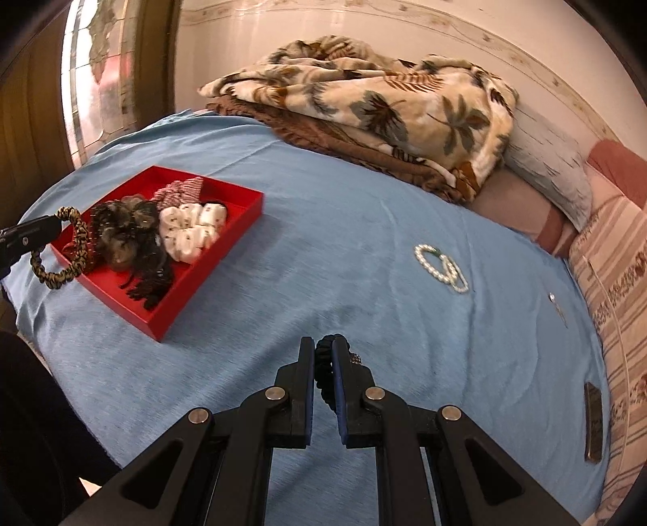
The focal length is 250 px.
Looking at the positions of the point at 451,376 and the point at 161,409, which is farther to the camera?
the point at 451,376

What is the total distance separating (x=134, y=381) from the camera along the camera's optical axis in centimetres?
15.9

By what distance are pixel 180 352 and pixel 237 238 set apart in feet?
0.530

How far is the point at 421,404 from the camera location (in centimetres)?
19.7

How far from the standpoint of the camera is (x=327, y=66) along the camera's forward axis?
0.520 metres

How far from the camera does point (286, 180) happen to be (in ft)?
1.401

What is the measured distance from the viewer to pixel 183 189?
297mm

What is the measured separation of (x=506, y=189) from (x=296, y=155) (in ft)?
1.791

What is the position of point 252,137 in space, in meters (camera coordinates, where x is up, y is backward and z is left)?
(0.362, -0.544, 0.170)

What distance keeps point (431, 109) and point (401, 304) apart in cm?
44.7

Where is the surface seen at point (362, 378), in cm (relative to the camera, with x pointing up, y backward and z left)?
(-3.6, -8.4, -1.6)

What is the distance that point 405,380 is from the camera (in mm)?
214

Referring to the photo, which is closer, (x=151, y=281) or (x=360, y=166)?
(x=151, y=281)

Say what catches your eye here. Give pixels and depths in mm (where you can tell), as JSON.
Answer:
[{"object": "small silver pin", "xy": [557, 306]}, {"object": "striped cushion", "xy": [619, 308]}, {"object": "leaf-print blanket", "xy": [384, 101], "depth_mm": 431}, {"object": "pearl bracelet", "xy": [441, 263]}, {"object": "dark flat bar", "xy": [593, 421]}, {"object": "blue bedspread", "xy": [344, 227], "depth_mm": 360}]

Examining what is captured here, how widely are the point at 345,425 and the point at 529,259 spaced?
62.3 centimetres

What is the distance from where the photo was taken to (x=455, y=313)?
11.22 inches

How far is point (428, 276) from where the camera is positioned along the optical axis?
0.324 meters

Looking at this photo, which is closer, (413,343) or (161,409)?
(161,409)
